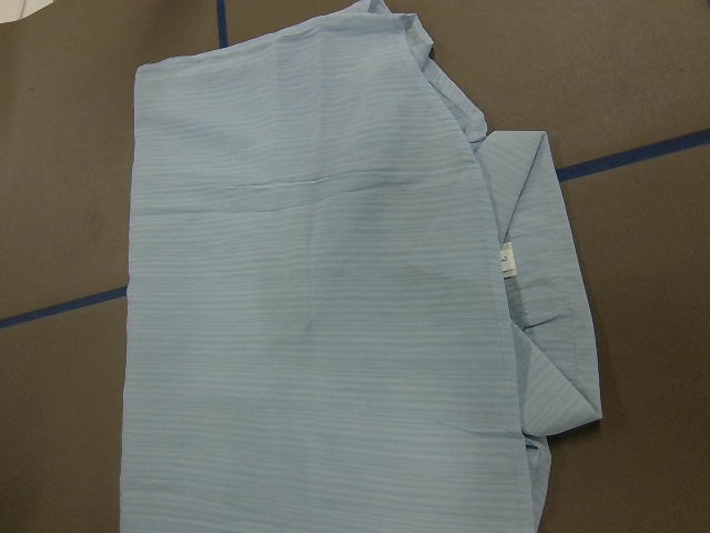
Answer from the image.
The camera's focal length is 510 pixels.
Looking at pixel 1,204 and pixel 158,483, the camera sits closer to pixel 158,483.
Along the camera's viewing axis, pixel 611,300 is 13.3 inches out.
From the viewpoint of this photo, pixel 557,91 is 15.0 inches away.
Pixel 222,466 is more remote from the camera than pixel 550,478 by 3.3 inches.
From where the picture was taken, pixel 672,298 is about 12.8 inches away.
